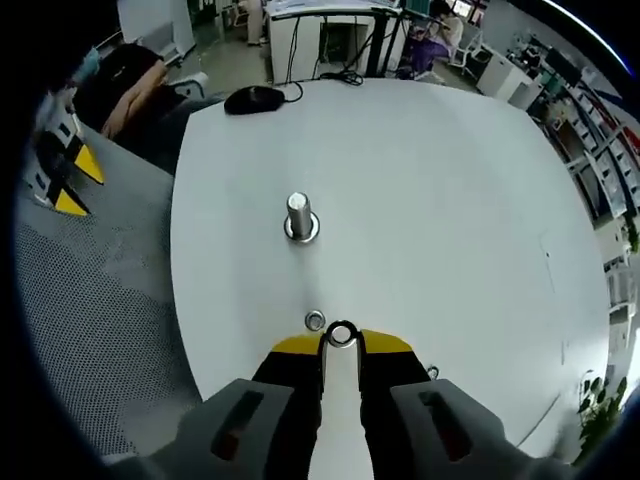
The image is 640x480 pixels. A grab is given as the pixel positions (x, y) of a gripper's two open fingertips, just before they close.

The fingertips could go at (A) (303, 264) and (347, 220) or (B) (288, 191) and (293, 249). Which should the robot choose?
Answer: B

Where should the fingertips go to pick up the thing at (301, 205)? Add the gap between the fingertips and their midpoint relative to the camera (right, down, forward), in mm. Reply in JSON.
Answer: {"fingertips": [[279, 221], [321, 214]], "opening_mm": 40, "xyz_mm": [-30, -21, 193]}

